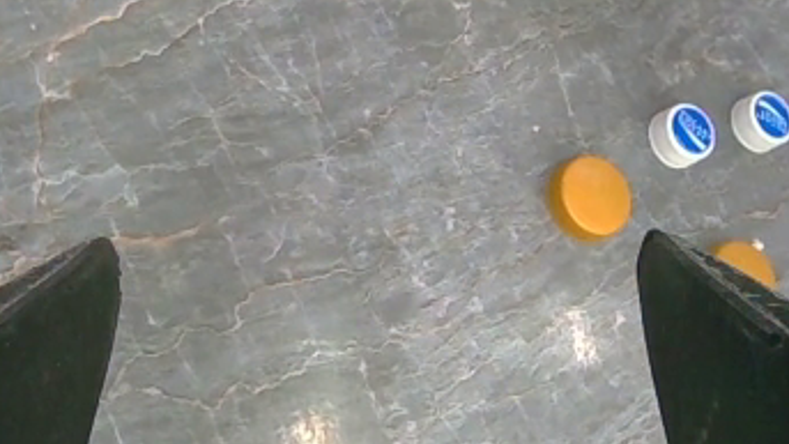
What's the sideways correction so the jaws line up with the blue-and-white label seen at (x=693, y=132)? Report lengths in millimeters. right: 154 mm
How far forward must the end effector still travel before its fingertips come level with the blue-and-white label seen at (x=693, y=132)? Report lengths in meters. about 0.211 m
